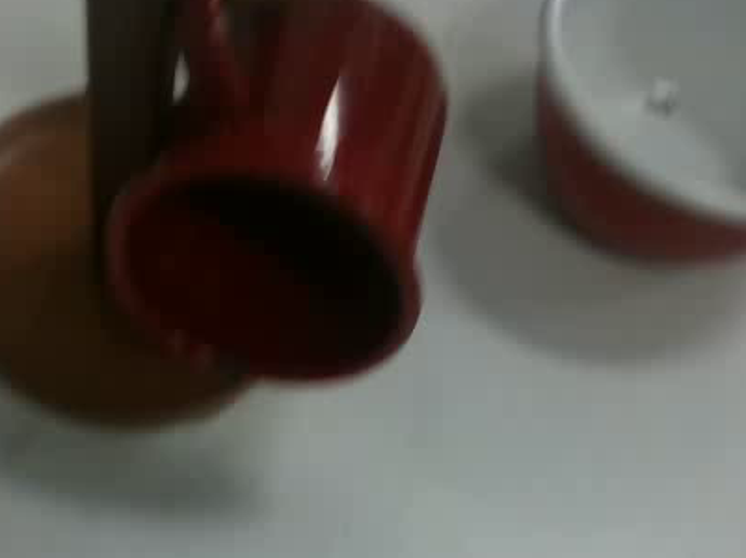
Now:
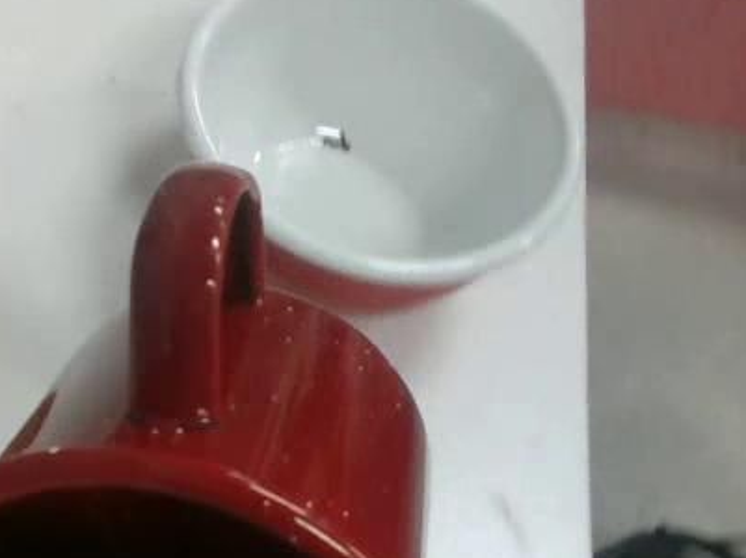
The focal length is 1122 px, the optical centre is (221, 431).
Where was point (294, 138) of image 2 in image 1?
[622, 101]
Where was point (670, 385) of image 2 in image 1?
out of view
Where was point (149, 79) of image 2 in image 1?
[485, 39]
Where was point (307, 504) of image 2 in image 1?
moved
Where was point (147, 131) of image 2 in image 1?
[481, 85]
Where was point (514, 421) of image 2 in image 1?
out of view
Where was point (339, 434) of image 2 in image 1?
moved
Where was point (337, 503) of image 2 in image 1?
moved
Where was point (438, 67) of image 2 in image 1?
out of view
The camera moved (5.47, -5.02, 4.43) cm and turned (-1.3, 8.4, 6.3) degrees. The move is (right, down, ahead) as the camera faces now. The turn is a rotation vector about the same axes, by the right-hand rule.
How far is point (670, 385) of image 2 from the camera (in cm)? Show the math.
Match in image 1: out of view, so can't triangulate
Depth ≈ 147.9 cm
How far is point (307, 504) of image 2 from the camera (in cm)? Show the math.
Match in image 1: it moved, so can't triangulate
Depth ≈ 13.8 cm
